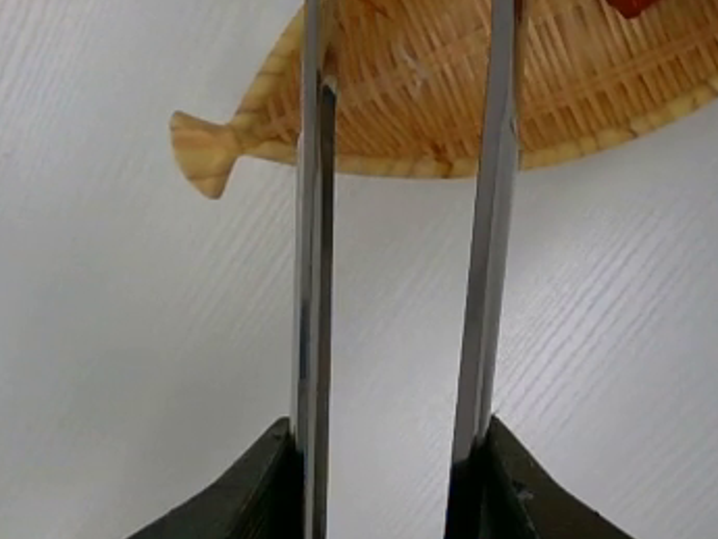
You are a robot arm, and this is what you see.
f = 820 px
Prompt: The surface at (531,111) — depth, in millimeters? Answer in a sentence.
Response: The depth is 295 millimetres.

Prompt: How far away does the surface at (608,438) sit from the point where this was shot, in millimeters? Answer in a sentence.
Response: That's 328 millimetres.

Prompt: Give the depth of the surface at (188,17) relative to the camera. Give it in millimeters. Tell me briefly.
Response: About 330 millimetres.

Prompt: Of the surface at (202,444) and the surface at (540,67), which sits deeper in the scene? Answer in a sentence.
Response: The farther one is the surface at (202,444).

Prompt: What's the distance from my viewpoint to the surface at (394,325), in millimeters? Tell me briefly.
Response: Estimated at 339 millimetres.

